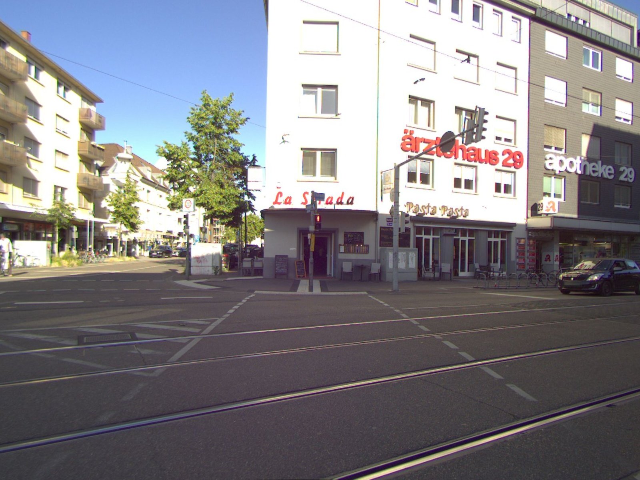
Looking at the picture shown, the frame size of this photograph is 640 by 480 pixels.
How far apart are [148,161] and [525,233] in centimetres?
6280

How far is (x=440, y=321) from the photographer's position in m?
8.22

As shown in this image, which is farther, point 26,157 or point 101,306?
point 26,157

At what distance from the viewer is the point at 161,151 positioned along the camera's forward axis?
22717 millimetres

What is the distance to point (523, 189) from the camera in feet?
83.2

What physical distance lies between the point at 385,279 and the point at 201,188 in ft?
38.7

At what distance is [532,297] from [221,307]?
10.4 metres

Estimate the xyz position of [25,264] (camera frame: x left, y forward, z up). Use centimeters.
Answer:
(1857, 2407, -147)

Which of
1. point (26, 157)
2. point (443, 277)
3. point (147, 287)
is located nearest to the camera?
point (147, 287)

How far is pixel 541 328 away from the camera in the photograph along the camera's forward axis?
7.81 m

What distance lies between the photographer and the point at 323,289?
48.7 ft

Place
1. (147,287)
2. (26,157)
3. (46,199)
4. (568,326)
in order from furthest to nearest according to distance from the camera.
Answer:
1. (46,199)
2. (26,157)
3. (147,287)
4. (568,326)

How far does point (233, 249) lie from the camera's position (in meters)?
32.2

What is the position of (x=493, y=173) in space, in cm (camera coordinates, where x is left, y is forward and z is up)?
(-1054, 2452, 392)

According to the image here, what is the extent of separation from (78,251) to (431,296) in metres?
30.8

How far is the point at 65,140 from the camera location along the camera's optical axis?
35.8 m

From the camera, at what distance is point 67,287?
41.8 feet

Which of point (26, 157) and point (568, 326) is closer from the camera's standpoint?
point (568, 326)

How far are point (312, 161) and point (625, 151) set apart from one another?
2583 cm

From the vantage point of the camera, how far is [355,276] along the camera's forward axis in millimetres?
19750

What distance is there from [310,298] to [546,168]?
21491 mm

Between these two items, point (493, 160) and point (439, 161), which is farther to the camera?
point (493, 160)

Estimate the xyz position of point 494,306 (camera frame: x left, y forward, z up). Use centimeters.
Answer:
(-474, 1091, -173)
